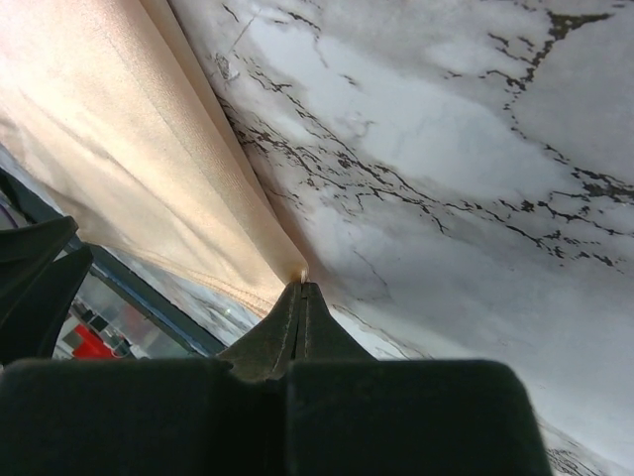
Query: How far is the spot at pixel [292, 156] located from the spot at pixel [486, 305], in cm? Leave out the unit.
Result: 7.0
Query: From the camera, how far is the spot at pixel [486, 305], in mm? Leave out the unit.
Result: 109
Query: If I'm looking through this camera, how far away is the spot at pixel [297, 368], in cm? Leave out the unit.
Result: 3.4
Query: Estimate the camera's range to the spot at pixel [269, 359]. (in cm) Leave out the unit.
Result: 7.7
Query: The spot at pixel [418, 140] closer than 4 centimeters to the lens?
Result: nope
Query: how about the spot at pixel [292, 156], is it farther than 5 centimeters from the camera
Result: yep
